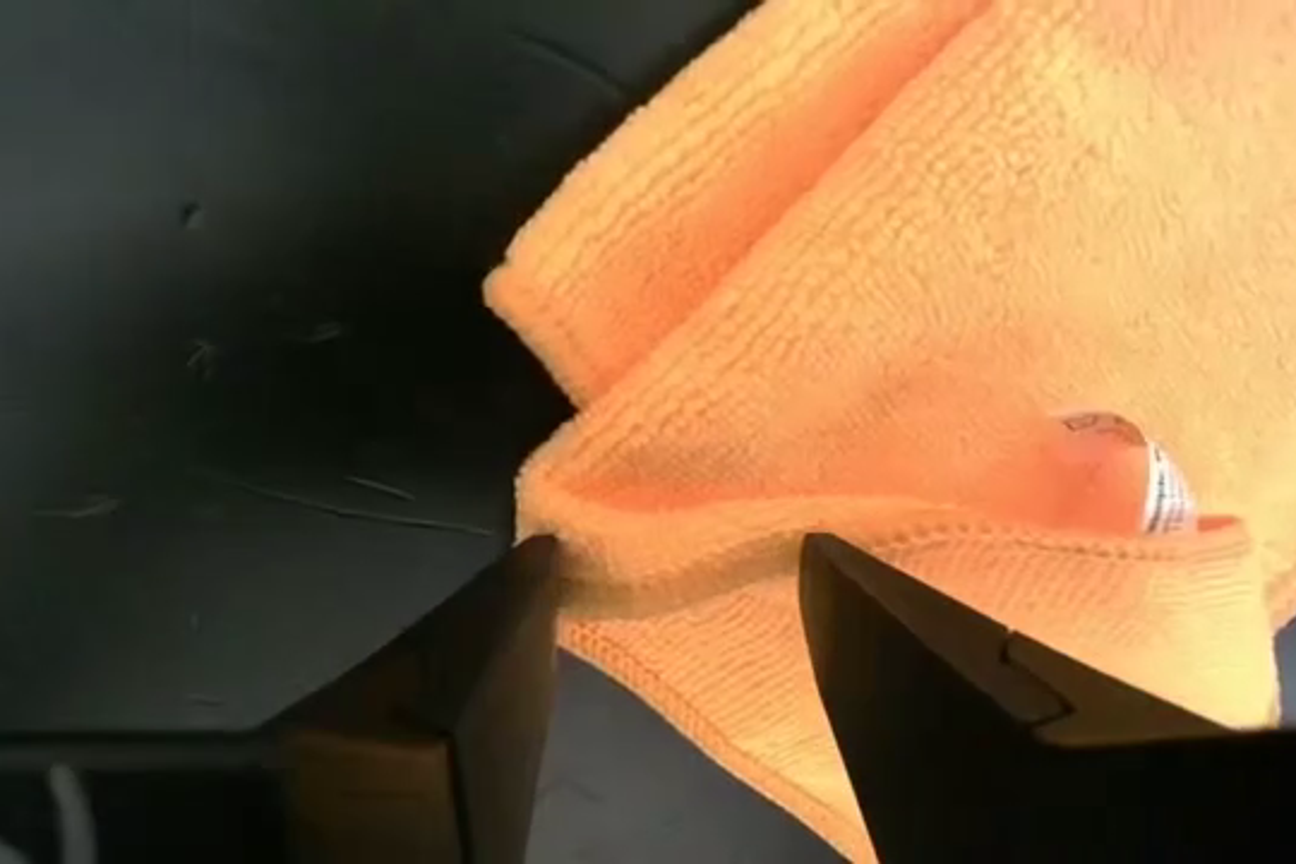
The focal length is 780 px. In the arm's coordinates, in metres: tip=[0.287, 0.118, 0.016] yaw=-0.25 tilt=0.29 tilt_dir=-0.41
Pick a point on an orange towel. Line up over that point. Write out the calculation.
Orange towel: pixel (961, 219)
Where the gripper would land: (674, 560)
Gap right in the image ≈ 0.044 m
Gap up in the image ≈ 0.046 m
Image right, in the arm's axes = (cos(yaw), sin(yaw)) = (cos(-0.25), sin(-0.25)) = (0.969, -0.247)
Image up, in the arm's axes = (-sin(yaw), cos(yaw)) = (0.247, 0.969)
Move = gap right * image right + gap up * image up = 0.044 * (0.969, -0.247) + 0.046 * (0.247, 0.969) = (0.054, 0.034) m
Goal = tip + move = (0.287, 0.118) + (0.054, 0.034) = (0.341, 0.152) m
Length of the move = sqrt(0.054^2 + 0.034^2) = 0.064 m
Lined up before moving (within 0.02 m)? 0.064 >= 0.02, so no
